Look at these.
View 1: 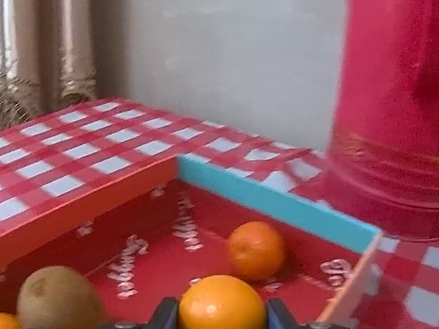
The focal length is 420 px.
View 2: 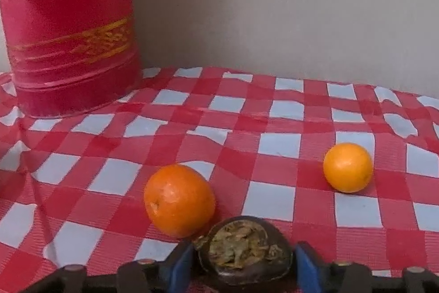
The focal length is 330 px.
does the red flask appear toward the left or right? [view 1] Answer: right
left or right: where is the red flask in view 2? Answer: left
